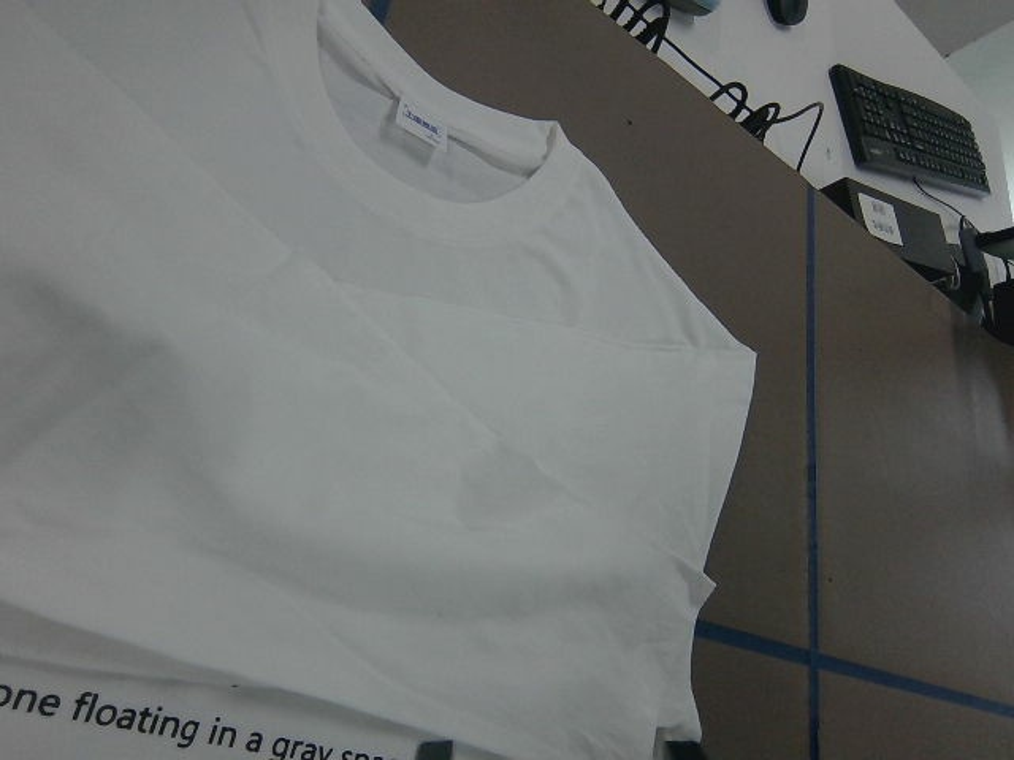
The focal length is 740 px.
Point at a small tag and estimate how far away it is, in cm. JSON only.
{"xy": [414, 119], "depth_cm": 38.8}
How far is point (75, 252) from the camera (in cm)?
27.5
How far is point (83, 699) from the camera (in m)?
0.245
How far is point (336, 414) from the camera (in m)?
0.322
